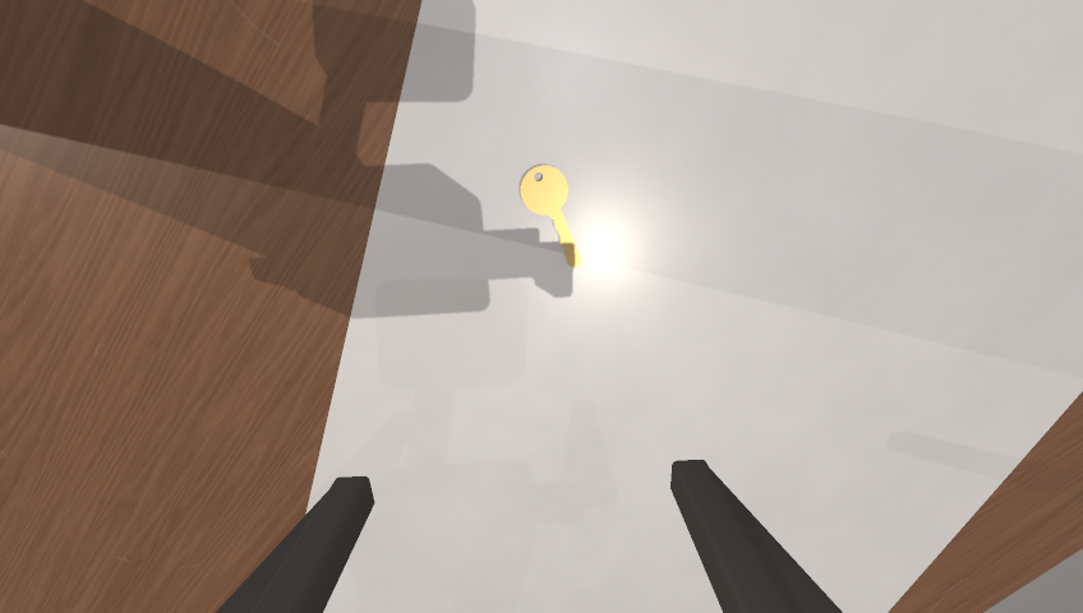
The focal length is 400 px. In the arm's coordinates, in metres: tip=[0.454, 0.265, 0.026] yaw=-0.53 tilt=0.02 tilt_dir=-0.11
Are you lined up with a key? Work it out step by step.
Key: at (551, 204)
Where the gripper would land: (523, 325)
Offset right in the picture ~ 0.016 m
Offset up in the picture ~ 0.059 m
Picture right, in the arm's axes = (cos(yaw), sin(yaw)) = (cos(-0.53), sin(-0.53)) = (0.863, -0.506)
Picture up, in the arm's axes = (-sin(yaw), cos(yaw)) = (0.506, 0.863)
Move = offset right * picture right + offset up * picture up = 0.016 * (0.863, -0.506) + 0.059 * (0.506, 0.863) = (0.044, 0.043) m
Target = tip + move = (0.454, 0.265) + (0.044, 0.043) = (0.498, 0.308) m
Length of the move = sqrt(0.044**2 + 0.043**2) = 0.062 m
Lined up (within 0.02 m)? 0.062 >= 0.02, so no
